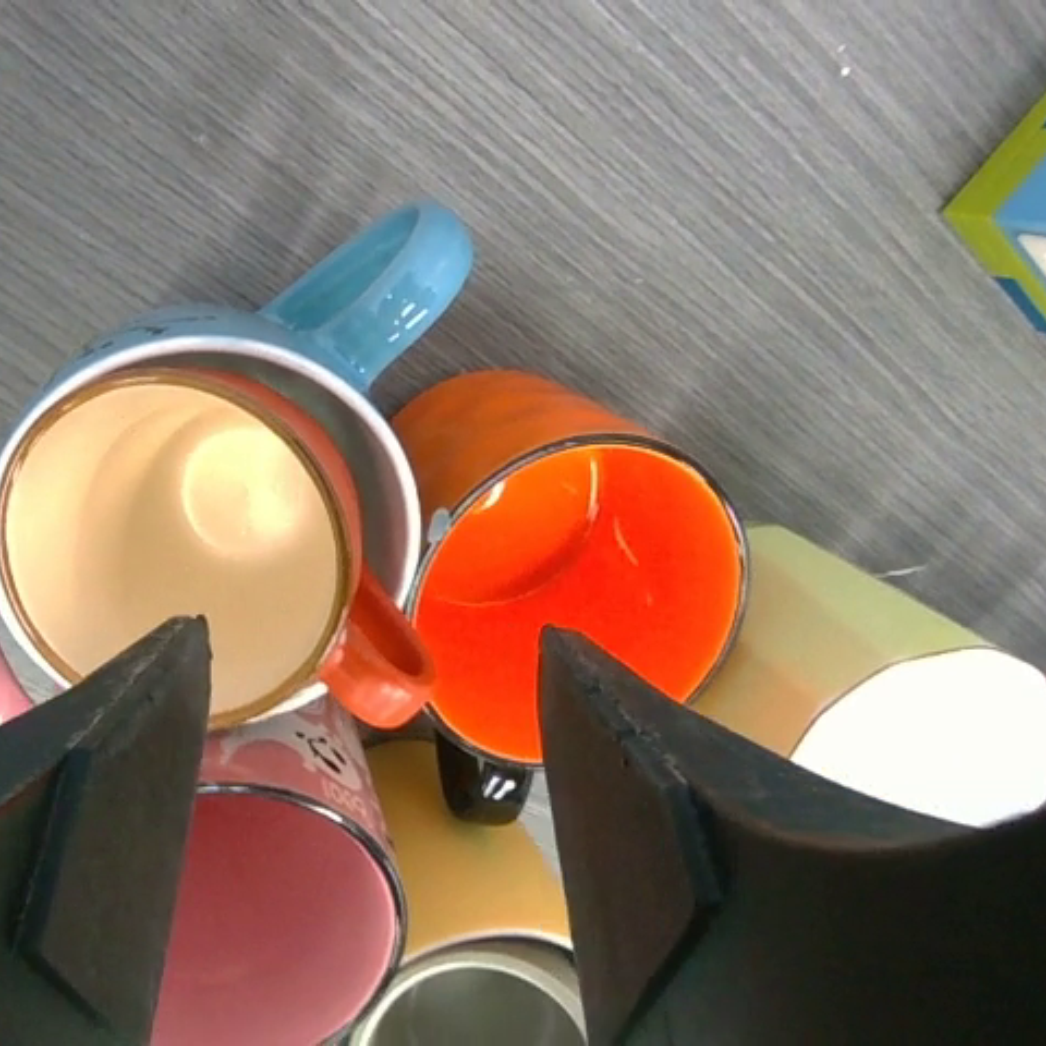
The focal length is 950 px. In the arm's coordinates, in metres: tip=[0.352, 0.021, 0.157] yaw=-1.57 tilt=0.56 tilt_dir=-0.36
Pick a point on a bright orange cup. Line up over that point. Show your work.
Bright orange cup: pixel (580, 524)
Spot straight below the gripper: (354, 608)
Gap right in the image ≈ 0.095 m
Gap up in the image ≈ -0.034 m, ignoring height (the point only appears above the landing spot because of the viewpoint)
Image right, in the arm's axes = (cos(yaw), sin(yaw)) = (cos(-1.57), sin(-1.57)) = (0.001, -1.000)
Image up, in the arm's axes = (-sin(yaw), cos(yaw)) = (1.000, 0.001)
Move = gap right · image right + gap up · image up = 0.095 · (0.001, -1.000) + (-0.034) · (1.000, 0.001) = (-0.034, -0.095) m
Goal = tip + move = (0.352, 0.021) + (-0.034, -0.095) = (0.318, -0.074) m
Length of the move = √((-0.034)² + (-0.095)²) = 0.101 m
Lined up before the move (within 0.02 m)? 0.101 ≥ 0.02, so no
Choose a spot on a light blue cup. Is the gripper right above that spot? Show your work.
Light blue cup: pixel (319, 343)
Spot straight below the gripper: (354, 608)
Gap right in the image ≈ 0.001 m
Gap up in the image ≈ 0.039 m
Image right, in the arm's axes = (cos(yaw), sin(yaw)) = (cos(-1.57), sin(-1.57)) = (0.001, -1.000)
Image up, in the arm's axes = (-sin(yaw), cos(yaw)) = (1.000, 0.001)
Move = gap right · image right + gap up · image up = 0.001 · (0.001, -1.000) + 0.039 · (1.000, 0.001) = (0.039, -0.001) m
Goal = tip + move = (0.352, 0.021) + (0.039, -0.001) = (0.391, 0.020) m
Length of the move = √(0.039² + (-0.001)²) = 0.039 m
Lined up (within 0.02 m)? 0.039 ≥ 0.02, so no
